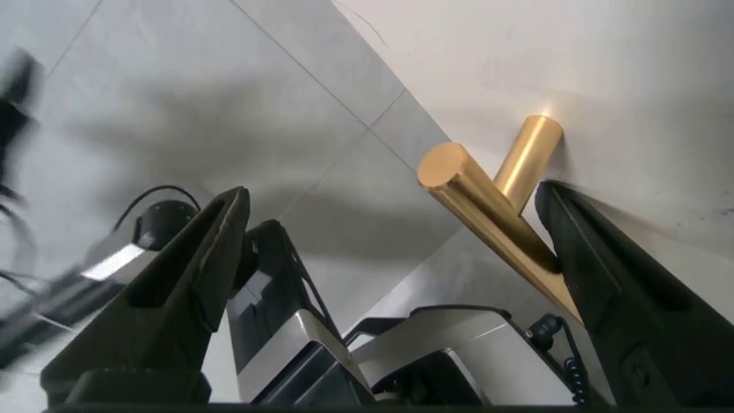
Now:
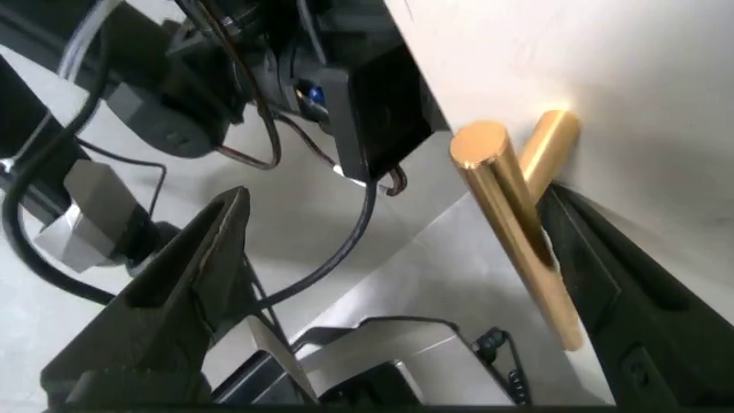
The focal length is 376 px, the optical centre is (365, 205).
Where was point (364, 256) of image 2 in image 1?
[412, 247]
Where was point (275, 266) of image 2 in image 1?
[328, 262]
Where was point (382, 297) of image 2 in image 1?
[433, 286]
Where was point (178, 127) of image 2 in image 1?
moved
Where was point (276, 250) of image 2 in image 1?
[327, 246]
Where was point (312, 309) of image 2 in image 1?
[366, 300]
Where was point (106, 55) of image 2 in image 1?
moved
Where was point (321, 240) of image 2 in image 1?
[369, 233]
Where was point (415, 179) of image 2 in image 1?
hidden
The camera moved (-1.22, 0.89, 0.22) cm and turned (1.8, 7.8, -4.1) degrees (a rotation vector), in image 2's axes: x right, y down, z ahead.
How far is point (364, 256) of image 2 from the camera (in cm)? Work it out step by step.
Match in image 1: (412, 247)
Lens distortion: small
Corrected for the turn = (412, 247) rotated by (-1.8, -7.8, 4.1) degrees = (357, 260)
Shift in x = 357 - 364 = -7 px, too small to triangulate
Estimated depth: about 87.0 cm
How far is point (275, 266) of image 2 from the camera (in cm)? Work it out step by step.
Match in image 1: (328, 262)
Lens distortion: small
Corrected for the turn = (328, 262) rotated by (-1.8, -7.8, 4.1) degrees = (270, 271)
Shift in x = 270 - 275 = -5 px, too small to triangulate
Estimated depth: about 78.8 cm
